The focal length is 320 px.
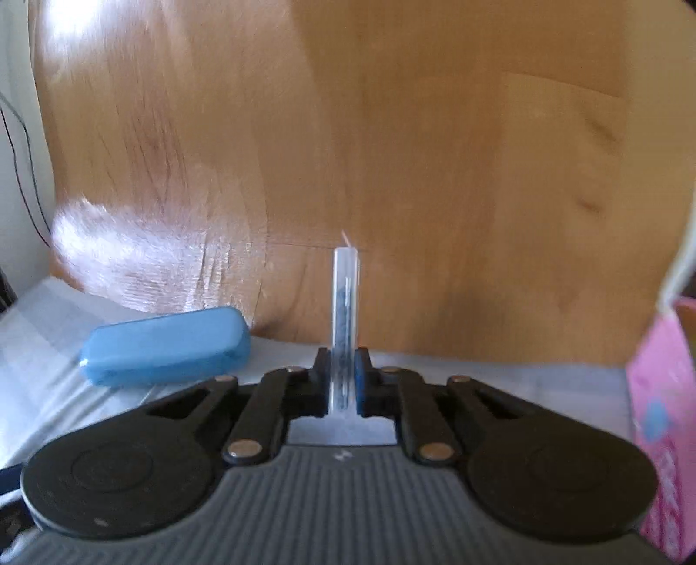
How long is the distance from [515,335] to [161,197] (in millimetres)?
321

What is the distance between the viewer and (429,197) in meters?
0.188

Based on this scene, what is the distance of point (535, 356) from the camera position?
224mm

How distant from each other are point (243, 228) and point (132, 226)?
146 millimetres

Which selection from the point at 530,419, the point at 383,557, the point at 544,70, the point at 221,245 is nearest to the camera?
the point at 383,557

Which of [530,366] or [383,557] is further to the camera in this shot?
[530,366]

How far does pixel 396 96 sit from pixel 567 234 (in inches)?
5.31

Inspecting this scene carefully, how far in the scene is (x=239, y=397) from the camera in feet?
0.262

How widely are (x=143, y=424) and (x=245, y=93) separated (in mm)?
198

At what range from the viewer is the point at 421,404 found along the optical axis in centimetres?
7.5

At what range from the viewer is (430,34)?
5.04 inches

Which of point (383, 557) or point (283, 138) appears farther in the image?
point (283, 138)

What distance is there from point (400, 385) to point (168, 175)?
255 mm

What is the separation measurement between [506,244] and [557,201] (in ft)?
0.148

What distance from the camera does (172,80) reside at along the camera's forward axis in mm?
180

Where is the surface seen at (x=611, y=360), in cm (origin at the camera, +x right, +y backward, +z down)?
(22.0, -19.7, 6.2)

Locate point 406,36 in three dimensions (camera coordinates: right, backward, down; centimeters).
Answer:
(3.2, -13.2, -13.3)

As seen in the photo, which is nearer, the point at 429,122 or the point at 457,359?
the point at 429,122

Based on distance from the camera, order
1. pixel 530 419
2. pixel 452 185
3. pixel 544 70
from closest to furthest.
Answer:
pixel 530 419, pixel 544 70, pixel 452 185

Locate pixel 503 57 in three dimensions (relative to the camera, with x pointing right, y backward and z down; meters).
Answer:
(0.083, -0.123, -0.120)

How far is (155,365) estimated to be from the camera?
0.182 meters

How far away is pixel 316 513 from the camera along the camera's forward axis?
0.141 feet

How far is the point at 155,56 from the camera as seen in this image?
0.551ft
